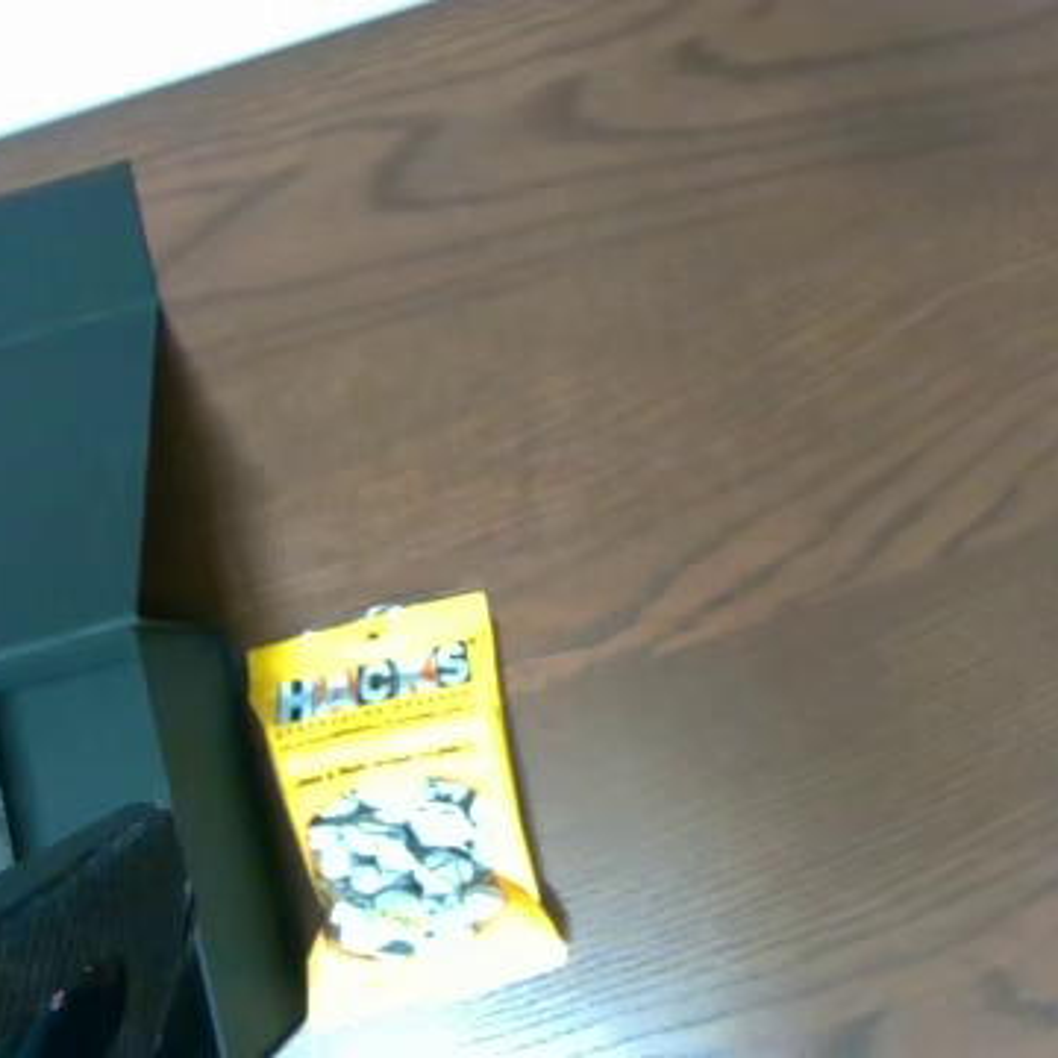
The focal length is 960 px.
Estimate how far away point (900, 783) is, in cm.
43.4
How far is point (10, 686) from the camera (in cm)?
43.0
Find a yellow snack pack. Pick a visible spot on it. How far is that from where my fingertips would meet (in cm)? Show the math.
Where the fingertips would meet: at (630, 874), depth: about 9.5 cm
Yellow snack pack: at (377, 700), depth: about 42.6 cm
Forward = object depth - fingertip depth = 42.6 - 9.5 = 33.1 cm
Right of the fingertips: about -11.3 cm
Down from the fingertips: about 4.4 cm
Total distance = sqrt(forward^2 + right^2 + down^2) = sqrt(33.1^2 + (-11.3)^2 + 4.4^2) = 35.3 cm
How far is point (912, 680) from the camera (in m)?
0.440
